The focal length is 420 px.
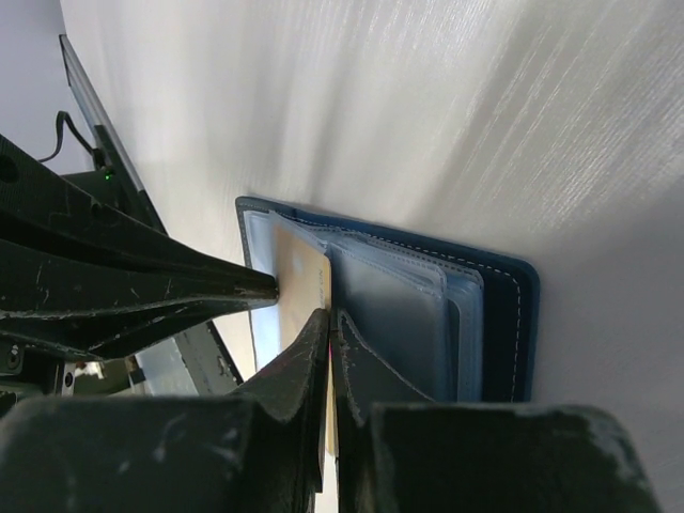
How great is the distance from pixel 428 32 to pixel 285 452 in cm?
9.6

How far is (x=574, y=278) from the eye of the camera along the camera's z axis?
0.086 m

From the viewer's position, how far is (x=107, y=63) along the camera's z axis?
0.399 m

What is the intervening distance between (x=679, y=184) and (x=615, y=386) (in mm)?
42

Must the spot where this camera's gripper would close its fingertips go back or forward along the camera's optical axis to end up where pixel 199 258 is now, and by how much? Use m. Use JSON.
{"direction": "forward", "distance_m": 0.020}

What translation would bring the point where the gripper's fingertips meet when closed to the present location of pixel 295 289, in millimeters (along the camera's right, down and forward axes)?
(-16, -8, 26)

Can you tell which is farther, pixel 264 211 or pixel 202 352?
pixel 202 352

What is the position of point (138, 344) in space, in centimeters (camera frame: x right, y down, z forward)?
(-8.9, 3.7, 18.2)

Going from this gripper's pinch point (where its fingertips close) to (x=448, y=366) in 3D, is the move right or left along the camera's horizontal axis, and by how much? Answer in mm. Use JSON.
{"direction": "right", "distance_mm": 32}

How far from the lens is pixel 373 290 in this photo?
0.129 meters

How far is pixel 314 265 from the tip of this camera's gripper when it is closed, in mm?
20

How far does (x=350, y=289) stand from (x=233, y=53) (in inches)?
4.72

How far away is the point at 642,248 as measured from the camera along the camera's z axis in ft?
0.244

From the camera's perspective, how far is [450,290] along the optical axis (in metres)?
0.104

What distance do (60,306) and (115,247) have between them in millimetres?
27

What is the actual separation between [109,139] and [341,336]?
1.554ft

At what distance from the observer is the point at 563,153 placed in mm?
81

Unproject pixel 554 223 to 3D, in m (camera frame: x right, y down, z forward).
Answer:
(0.044, -0.008, 0.087)

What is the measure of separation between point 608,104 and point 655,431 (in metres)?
0.063

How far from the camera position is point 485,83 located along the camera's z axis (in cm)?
9.1

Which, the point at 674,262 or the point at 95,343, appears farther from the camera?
the point at 95,343

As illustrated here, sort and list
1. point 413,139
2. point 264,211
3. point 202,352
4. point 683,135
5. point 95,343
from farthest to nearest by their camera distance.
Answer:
point 202,352
point 264,211
point 95,343
point 413,139
point 683,135

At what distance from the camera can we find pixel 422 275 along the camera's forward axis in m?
0.110

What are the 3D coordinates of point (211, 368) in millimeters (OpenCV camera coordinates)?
(-113, 93, 360)

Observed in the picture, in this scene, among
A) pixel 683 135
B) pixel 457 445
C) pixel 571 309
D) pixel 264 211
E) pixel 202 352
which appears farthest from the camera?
pixel 202 352

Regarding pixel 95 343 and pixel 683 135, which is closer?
pixel 683 135

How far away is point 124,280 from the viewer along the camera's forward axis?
0.143 metres
